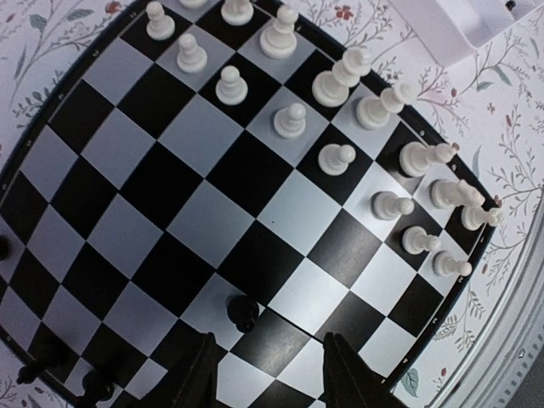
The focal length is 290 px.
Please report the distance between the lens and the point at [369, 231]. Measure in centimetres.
approx. 14.7 cm
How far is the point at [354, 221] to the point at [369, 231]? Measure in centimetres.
approx. 1.0 cm
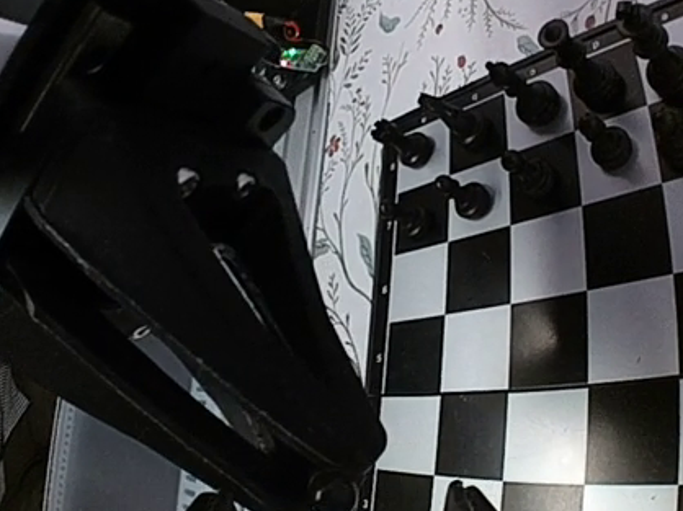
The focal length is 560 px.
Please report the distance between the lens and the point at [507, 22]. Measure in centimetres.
approx. 26.3 cm
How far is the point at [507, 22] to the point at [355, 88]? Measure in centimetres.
approx. 11.9 cm
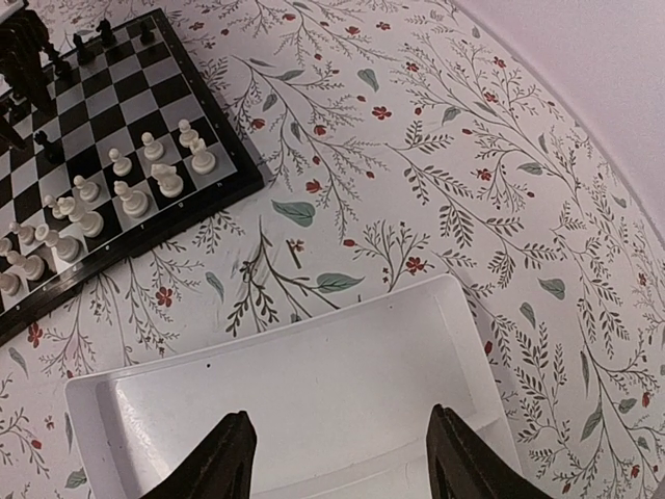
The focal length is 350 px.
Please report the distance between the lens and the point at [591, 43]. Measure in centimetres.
approx. 29.0 cm
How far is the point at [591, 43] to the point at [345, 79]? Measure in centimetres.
approx. 30.2 cm
